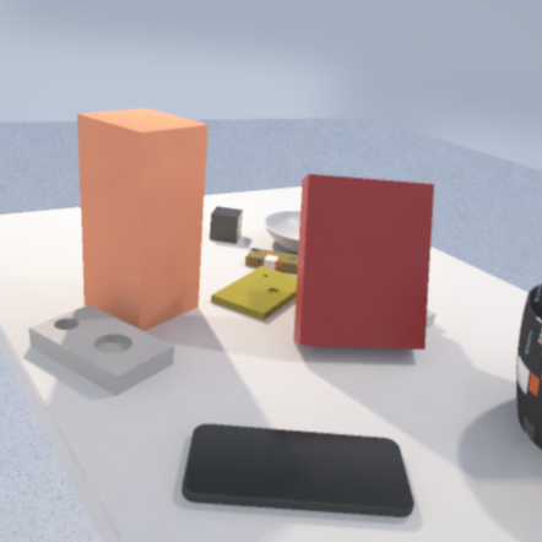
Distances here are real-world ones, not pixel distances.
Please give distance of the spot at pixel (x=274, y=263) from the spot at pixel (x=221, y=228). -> 106 mm
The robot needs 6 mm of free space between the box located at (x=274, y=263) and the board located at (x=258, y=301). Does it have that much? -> Yes
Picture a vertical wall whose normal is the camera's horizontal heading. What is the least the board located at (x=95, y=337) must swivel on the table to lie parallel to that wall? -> 36 degrees
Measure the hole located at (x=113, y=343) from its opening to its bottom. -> 8 mm
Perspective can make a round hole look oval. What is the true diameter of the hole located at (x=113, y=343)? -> 32 mm
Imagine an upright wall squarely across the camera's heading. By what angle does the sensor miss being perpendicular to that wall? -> 67 degrees
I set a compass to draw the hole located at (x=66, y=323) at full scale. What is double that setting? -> 21 mm
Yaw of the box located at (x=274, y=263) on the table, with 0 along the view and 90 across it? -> 81 degrees
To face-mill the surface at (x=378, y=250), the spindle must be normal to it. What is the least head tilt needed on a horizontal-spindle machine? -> 24 degrees
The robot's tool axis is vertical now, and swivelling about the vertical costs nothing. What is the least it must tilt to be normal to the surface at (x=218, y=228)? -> 90 degrees
